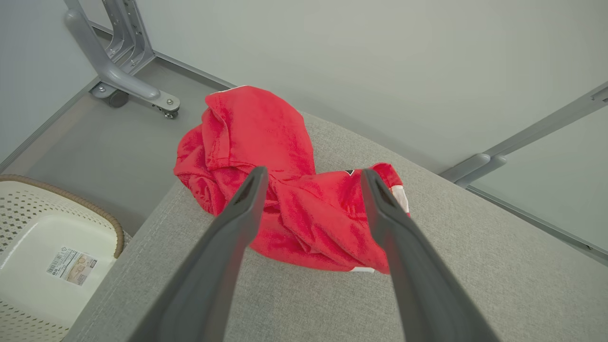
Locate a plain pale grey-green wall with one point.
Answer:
(380, 57)

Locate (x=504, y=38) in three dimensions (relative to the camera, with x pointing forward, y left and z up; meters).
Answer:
(0.359, -0.329, 0.205)

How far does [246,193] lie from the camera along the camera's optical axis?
0.298 feet

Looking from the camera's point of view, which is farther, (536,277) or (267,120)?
(536,277)

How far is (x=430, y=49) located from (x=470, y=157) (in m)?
0.34

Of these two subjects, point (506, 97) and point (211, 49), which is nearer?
point (506, 97)

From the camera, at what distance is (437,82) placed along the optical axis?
0.46 meters

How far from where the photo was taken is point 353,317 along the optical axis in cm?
21.0

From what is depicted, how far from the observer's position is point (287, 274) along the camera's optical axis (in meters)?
0.21

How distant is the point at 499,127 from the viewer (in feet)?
1.63

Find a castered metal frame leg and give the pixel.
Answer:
(118, 80)

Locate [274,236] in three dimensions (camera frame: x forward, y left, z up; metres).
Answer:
(0.194, 0.023, -0.060)

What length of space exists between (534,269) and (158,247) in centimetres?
44.0

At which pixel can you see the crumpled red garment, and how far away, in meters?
(266, 128), 0.242 meters

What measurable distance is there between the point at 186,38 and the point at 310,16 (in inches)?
12.34

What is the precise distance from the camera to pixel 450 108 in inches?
19.57

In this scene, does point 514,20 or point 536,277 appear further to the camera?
point 514,20

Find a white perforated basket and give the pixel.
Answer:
[28,209]

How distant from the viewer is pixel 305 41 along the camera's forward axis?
46.7cm

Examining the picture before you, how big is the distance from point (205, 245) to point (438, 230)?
284mm

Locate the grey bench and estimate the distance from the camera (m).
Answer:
(475, 266), 0.261 m

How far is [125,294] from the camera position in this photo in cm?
19.0
